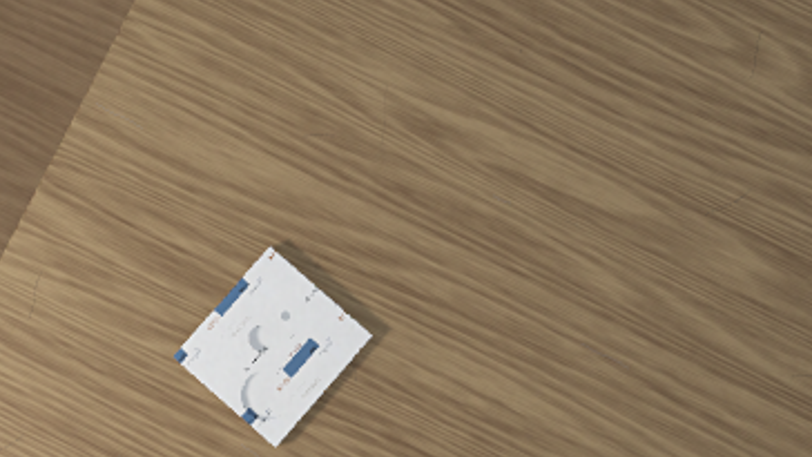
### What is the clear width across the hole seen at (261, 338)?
19 mm.

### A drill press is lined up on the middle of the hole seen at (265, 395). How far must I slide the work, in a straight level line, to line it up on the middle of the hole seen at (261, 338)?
40 mm.

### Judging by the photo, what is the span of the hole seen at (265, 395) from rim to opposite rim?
35 mm.

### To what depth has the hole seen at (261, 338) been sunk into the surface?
5 mm.

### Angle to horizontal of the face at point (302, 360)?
0 degrees.

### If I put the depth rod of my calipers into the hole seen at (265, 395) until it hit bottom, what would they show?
4 mm.

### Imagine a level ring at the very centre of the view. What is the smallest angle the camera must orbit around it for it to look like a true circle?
7 degrees.

